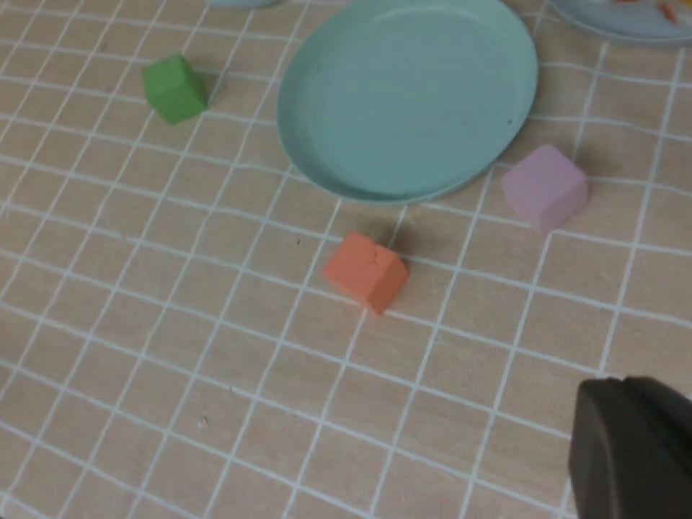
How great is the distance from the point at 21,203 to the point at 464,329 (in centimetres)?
38.9

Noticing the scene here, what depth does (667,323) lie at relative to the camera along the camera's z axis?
0.360m

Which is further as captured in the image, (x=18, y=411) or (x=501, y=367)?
(x=18, y=411)

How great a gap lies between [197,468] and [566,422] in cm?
22.5

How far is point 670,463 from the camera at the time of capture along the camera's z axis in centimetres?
7.8

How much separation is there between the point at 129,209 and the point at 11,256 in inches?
4.24

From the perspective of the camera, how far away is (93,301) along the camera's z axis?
491mm

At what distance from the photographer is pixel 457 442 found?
0.370 meters

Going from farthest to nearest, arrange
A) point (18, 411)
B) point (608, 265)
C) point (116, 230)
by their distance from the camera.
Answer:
point (116, 230) > point (18, 411) > point (608, 265)

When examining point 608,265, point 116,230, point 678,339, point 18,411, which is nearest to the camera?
point 678,339

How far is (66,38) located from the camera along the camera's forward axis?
0.627 m

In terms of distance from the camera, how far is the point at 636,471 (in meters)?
0.080

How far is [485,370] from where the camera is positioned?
0.381 m

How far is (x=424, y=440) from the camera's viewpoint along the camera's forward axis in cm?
37.6

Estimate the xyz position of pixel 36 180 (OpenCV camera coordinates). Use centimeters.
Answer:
(-26.1, -6.7, 56.2)

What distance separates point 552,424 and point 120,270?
1.069 feet

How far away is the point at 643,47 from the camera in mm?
435

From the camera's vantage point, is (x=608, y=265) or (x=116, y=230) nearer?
(x=608, y=265)

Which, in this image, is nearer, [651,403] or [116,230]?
[651,403]

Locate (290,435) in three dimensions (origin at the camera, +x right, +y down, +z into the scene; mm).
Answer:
(-34, 109, 402)

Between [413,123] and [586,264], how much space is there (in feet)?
0.521

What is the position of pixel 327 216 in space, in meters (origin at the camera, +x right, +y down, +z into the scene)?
(-0.013, -0.030, 0.459)

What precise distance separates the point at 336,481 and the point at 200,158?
0.887 ft
